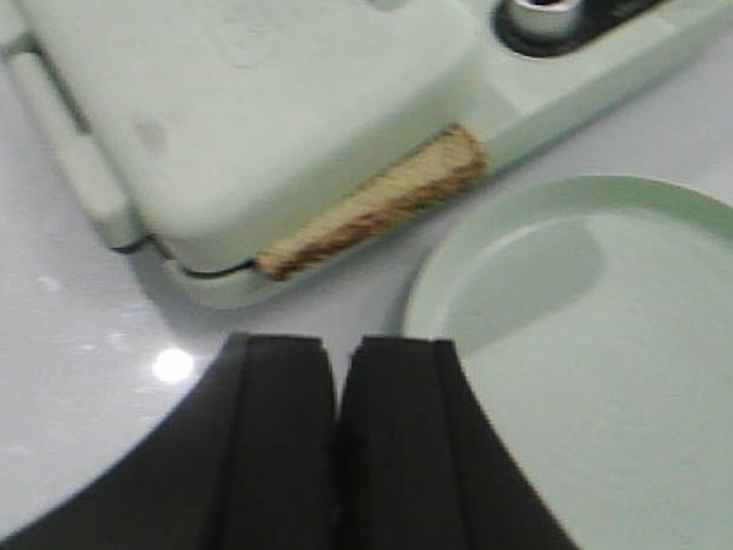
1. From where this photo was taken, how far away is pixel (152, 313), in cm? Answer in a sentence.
Measured from the camera, pixel (152, 313) is 43.0 centimetres away.
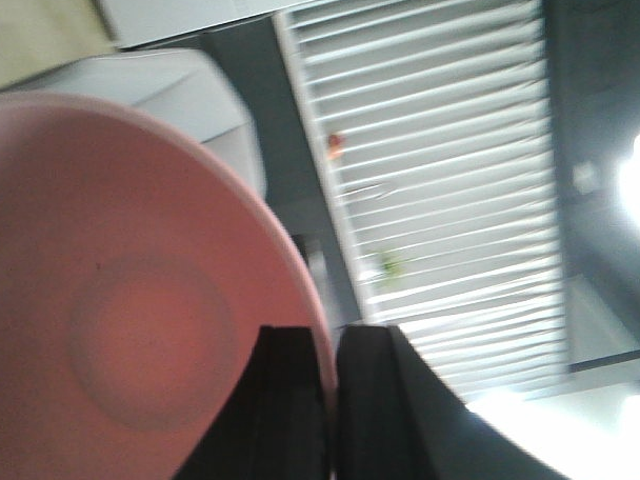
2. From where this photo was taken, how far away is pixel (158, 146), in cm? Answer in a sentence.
Measured from the camera, pixel (158, 146) is 12.7 centimetres away.
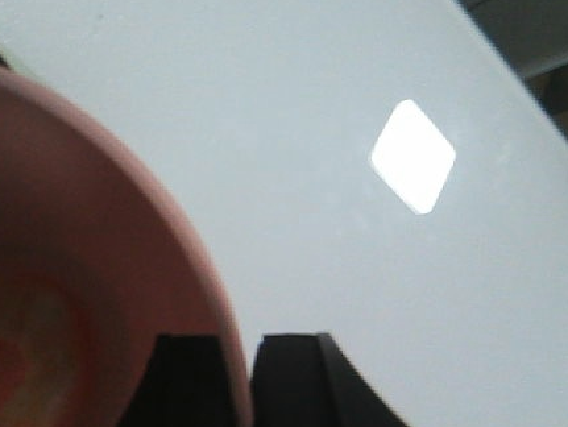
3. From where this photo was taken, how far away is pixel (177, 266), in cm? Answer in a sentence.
Measured from the camera, pixel (177, 266) is 14.0 centimetres away.
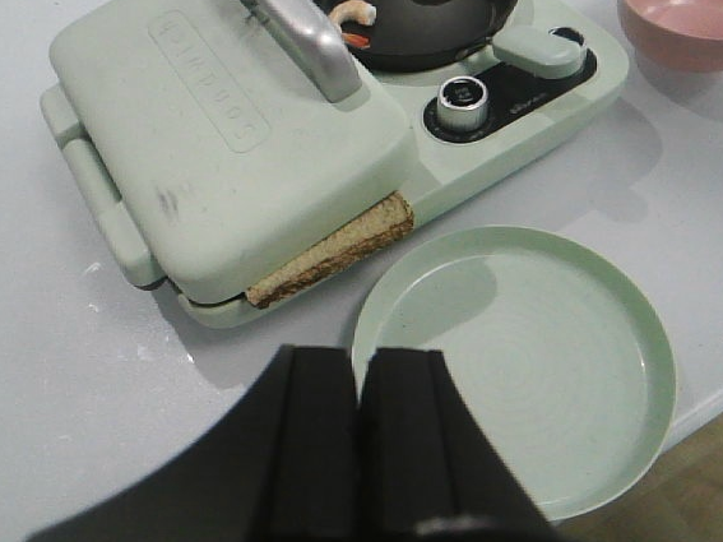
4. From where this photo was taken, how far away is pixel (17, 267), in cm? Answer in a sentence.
Measured from the camera, pixel (17, 267) is 46.9 centimetres away.
